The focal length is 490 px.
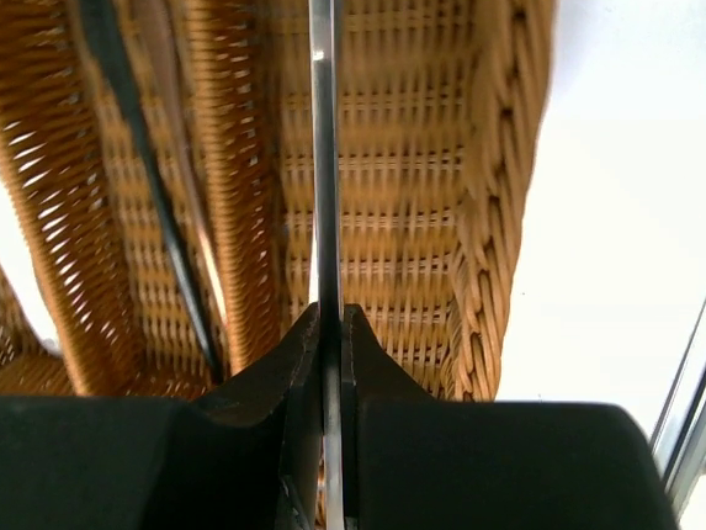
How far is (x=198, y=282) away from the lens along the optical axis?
0.839ft

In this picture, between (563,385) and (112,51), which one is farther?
(563,385)

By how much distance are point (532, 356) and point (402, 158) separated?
0.122 metres

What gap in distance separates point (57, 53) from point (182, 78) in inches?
2.00

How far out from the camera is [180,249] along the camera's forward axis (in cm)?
24.5

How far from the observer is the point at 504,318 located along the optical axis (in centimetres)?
17.3

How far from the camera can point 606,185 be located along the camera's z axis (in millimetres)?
202

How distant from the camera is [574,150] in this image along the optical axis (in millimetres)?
198

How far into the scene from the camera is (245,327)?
0.677 feet

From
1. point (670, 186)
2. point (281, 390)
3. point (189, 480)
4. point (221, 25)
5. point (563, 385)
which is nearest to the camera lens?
point (189, 480)

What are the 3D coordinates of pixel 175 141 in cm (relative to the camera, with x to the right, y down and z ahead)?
(-8.1, -5.7, 22.0)

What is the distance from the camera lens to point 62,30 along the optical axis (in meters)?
0.199

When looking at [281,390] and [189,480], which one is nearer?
[189,480]

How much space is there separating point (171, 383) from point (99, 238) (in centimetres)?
9.4

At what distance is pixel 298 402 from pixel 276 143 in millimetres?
156

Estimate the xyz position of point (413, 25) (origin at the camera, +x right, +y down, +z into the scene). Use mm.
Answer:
(23, -92, 182)

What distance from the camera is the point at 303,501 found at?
0.256ft

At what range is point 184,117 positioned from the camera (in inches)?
8.50

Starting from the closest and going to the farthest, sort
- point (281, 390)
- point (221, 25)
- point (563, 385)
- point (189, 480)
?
point (189, 480) → point (281, 390) → point (221, 25) → point (563, 385)

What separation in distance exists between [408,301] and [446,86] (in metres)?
0.100

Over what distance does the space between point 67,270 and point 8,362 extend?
12.7cm

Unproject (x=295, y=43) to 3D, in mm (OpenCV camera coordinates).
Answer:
(-23, -89, 192)

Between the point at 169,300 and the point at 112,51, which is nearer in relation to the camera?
the point at 112,51
